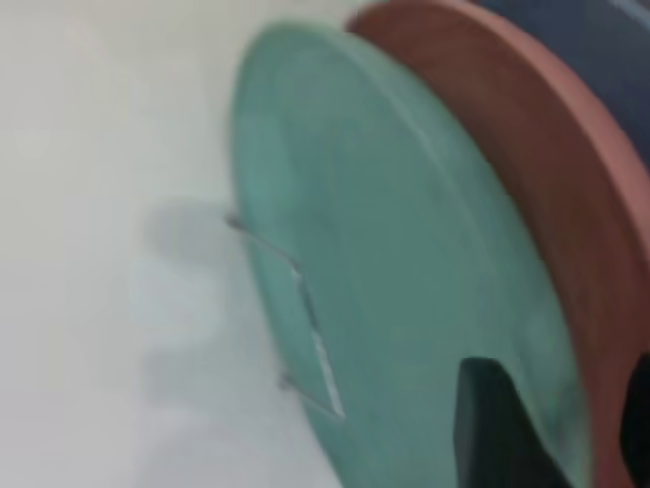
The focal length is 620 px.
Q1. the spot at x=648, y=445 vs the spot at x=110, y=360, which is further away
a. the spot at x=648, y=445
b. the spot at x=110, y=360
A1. b

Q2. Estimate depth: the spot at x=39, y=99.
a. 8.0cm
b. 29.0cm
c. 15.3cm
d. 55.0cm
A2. b

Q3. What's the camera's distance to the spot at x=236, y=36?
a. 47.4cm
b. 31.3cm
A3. b

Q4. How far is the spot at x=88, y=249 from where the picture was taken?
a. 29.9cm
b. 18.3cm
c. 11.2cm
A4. a

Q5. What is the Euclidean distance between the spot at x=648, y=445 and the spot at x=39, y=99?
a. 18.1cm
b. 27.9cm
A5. b

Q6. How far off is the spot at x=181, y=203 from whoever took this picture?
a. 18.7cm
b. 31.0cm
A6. b

